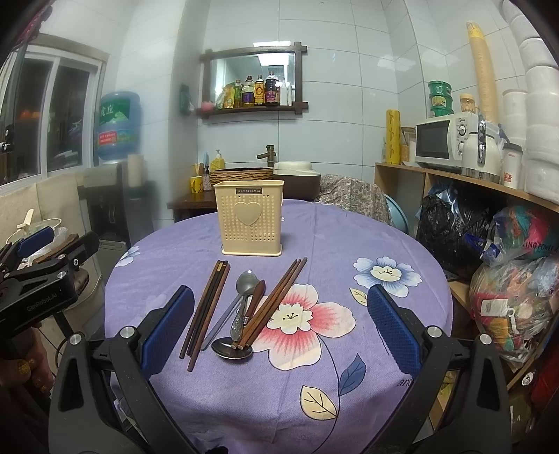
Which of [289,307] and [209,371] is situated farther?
[289,307]

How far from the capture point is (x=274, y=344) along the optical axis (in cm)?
23.2

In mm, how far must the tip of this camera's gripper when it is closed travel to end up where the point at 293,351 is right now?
145

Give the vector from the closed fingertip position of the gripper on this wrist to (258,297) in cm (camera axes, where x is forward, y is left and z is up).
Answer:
(18.5, 3.5, -7.3)

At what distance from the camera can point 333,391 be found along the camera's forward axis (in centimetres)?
16.3

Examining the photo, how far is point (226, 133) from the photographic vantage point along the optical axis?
1378 millimetres

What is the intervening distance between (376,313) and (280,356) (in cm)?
16.5

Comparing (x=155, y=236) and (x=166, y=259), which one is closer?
(x=166, y=259)

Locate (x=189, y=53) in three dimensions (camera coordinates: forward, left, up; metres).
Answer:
(1.013, 0.616, 1.167)

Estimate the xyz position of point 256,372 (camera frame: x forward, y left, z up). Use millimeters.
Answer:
(191, 26, -158)

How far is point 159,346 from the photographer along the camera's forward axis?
6.6 cm

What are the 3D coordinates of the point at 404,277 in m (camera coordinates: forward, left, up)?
(0.354, -0.237, -0.100)

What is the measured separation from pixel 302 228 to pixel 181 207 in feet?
2.459

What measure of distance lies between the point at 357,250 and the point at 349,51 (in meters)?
1.528

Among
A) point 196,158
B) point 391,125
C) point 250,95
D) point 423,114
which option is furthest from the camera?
point 196,158

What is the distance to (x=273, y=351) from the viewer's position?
22.2cm

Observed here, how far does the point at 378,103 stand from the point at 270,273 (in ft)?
4.875

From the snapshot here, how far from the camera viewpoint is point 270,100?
118.9 cm

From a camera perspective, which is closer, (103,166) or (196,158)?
(103,166)

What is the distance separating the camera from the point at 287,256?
461 mm

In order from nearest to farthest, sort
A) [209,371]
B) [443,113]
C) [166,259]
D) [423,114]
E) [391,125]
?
1. [209,371]
2. [166,259]
3. [443,113]
4. [423,114]
5. [391,125]

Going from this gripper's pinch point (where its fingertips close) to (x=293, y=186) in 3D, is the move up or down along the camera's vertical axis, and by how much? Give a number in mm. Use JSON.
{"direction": "up", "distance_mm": 217}

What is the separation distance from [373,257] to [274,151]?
109.5 cm

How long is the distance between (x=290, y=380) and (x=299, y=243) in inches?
14.15

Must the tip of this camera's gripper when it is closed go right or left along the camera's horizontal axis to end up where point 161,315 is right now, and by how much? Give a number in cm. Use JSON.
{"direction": "left", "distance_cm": 5.2}

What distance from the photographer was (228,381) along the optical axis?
0.176 m

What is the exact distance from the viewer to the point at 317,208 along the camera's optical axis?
2.605ft
